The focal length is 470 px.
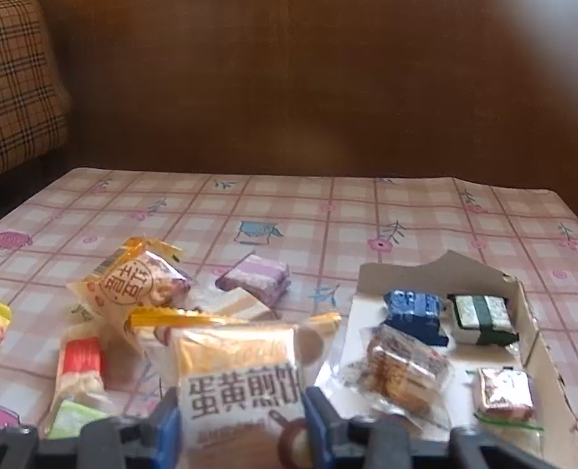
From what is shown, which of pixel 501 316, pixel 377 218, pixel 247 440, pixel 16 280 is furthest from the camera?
pixel 377 218

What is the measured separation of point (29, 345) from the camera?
0.370 metres

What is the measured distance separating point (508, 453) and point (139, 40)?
1.263 m

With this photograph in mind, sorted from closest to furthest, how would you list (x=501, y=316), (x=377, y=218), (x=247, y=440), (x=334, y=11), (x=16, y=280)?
1. (x=247, y=440)
2. (x=501, y=316)
3. (x=16, y=280)
4. (x=377, y=218)
5. (x=334, y=11)

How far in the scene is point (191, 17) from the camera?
1090 mm

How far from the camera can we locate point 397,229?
0.577 m

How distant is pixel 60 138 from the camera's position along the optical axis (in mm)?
1191

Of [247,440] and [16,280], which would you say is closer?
[247,440]

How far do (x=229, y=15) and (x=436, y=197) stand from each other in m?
0.732

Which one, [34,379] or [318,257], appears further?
[318,257]

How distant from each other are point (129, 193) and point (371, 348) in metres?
0.499

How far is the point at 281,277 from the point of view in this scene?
43.8cm

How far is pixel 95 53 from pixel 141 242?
37.35 inches

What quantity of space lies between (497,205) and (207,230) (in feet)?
1.377

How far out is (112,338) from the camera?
36.6 cm

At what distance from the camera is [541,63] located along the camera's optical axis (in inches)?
39.30

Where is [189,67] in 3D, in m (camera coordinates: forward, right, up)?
(1.138, -0.246, 0.435)

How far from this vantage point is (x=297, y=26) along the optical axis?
1068mm

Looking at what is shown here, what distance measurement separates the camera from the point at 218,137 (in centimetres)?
119.9

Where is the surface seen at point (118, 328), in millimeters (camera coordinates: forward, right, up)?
(354, -136, -74)

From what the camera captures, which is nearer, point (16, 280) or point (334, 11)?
point (16, 280)

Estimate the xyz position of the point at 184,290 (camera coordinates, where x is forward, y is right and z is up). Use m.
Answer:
(0.404, -0.091, -0.048)

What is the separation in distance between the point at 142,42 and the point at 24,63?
0.320 meters
